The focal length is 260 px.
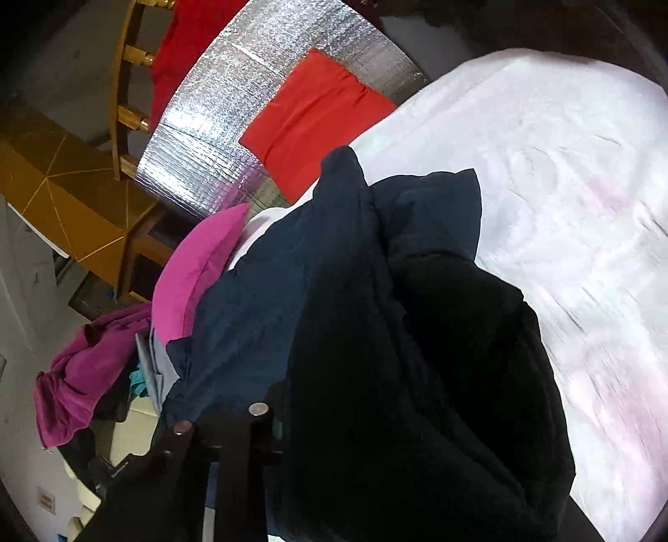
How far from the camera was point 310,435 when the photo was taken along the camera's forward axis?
68 millimetres

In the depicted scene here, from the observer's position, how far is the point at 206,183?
2.782 feet

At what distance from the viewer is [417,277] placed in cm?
12.4

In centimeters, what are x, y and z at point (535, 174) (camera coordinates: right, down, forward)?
(15.4, -9.3, 14.0)

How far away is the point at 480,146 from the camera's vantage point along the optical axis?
0.654ft

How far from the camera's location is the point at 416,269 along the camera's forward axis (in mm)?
127

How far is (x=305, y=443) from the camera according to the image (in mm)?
66

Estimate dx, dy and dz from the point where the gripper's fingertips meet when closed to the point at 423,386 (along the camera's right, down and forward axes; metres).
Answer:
(0.030, -0.002, -0.044)

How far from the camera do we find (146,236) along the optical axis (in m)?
0.78

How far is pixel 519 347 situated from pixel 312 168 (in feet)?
2.08

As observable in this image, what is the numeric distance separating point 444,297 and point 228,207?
103.0 centimetres

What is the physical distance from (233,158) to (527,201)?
0.95m

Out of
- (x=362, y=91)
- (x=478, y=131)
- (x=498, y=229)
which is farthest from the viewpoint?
(x=362, y=91)

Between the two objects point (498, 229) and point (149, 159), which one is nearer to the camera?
point (498, 229)

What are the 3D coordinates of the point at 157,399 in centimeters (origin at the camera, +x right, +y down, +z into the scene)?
(-58.0, 34.2, 61.8)

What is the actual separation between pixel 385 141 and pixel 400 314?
392 millimetres

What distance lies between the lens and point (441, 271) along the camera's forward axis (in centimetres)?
12.2

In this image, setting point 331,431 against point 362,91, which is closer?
point 331,431

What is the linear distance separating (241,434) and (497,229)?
192 mm

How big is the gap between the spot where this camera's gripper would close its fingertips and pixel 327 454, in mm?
68

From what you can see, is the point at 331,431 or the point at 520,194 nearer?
the point at 331,431

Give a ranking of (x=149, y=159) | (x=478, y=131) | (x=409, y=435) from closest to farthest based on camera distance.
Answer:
(x=409, y=435) < (x=478, y=131) < (x=149, y=159)

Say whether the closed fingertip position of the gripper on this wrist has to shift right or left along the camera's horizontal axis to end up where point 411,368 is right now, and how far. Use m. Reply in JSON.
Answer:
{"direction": "right", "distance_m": 0.026}

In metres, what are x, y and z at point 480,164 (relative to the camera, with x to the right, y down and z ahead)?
(0.133, -0.120, 0.191)

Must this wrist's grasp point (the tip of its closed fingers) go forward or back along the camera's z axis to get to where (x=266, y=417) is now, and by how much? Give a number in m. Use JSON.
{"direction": "back", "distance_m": 0.051}

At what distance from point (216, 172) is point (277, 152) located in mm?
329

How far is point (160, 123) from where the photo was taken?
611 mm
